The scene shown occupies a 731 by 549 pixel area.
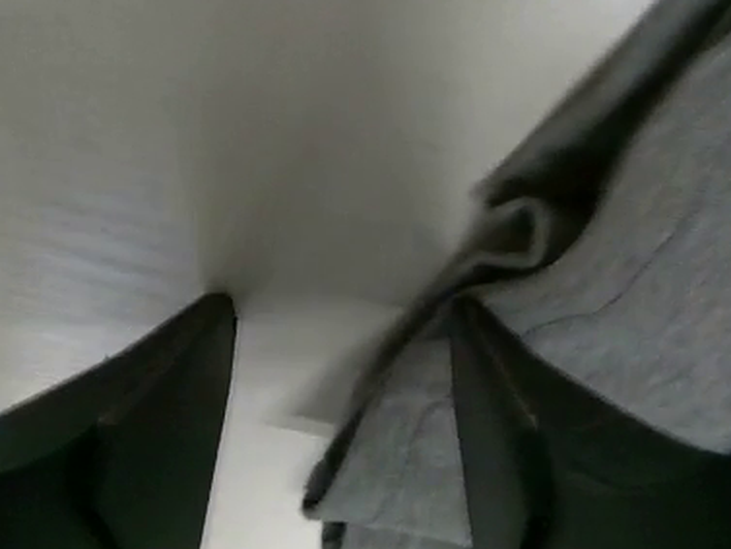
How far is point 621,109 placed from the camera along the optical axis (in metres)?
0.114

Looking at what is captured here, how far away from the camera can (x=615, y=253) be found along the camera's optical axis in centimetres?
13.1

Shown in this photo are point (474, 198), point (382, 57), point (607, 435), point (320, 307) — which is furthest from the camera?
point (320, 307)

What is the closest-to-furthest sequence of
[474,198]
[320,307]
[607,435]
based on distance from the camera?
1. [607,435]
2. [474,198]
3. [320,307]

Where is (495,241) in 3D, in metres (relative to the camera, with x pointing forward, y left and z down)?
(0.134, -0.023, -0.006)

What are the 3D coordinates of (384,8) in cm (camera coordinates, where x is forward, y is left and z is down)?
(9.9, -0.3, -3.5)

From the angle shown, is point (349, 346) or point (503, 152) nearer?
point (503, 152)

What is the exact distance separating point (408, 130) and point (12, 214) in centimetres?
6.6

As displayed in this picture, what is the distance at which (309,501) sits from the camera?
0.215m

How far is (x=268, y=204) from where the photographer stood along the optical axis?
12.6 cm

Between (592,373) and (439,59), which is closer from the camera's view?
(439,59)

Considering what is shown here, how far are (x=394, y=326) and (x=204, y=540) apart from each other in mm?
133

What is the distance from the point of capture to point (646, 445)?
7.6 centimetres

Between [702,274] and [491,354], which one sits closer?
[491,354]

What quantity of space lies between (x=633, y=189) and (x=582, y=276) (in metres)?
0.019

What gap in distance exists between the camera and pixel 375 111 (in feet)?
0.368

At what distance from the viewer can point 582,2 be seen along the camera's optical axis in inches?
3.92

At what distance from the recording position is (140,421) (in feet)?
0.304

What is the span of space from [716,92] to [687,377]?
2.63 inches

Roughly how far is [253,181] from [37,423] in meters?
0.052

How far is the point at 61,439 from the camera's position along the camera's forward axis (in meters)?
0.080

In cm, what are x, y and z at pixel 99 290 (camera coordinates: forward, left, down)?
(14.1, 4.9, 0.3)

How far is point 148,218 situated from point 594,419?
0.260 ft
